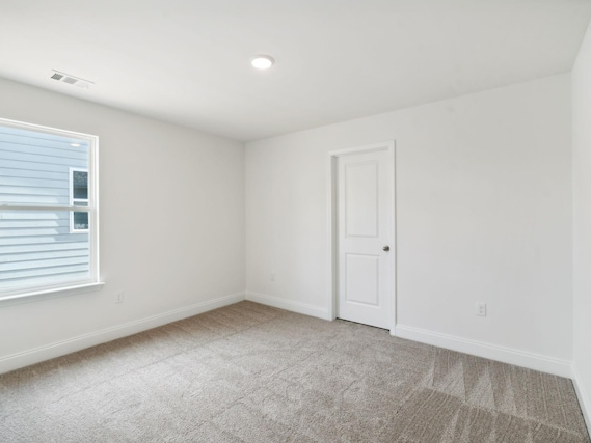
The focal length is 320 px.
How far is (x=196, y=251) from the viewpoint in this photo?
4.15 meters

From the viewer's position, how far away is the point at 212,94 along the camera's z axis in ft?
9.73

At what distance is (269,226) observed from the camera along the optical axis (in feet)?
15.1

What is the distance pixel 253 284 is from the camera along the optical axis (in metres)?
4.79

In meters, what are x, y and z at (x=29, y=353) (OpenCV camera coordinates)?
(-2.32, 1.15, 2.68)

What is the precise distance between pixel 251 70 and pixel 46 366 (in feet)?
10.0

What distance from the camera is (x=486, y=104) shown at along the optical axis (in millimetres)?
2919

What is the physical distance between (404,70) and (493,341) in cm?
248

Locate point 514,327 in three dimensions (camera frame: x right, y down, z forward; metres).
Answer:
(1.89, 0.92, 2.81)

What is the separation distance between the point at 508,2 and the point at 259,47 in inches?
57.5

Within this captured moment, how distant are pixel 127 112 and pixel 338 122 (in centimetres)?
240

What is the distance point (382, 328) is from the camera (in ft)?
12.0

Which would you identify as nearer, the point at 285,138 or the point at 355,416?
the point at 355,416

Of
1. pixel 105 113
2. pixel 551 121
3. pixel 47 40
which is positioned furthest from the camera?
pixel 105 113

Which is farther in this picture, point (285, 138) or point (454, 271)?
point (285, 138)

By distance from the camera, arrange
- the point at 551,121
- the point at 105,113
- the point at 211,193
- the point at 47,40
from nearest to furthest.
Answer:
the point at 47,40, the point at 551,121, the point at 105,113, the point at 211,193

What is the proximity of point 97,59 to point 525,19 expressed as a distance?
2.83 metres

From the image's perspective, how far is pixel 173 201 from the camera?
3.86 metres

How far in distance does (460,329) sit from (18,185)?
13.9ft

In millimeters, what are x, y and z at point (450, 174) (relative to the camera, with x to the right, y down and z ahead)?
(1494, -452, 3124)

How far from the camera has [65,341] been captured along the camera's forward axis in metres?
2.91

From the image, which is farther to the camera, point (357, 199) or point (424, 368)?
point (357, 199)

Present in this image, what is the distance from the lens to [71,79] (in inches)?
102
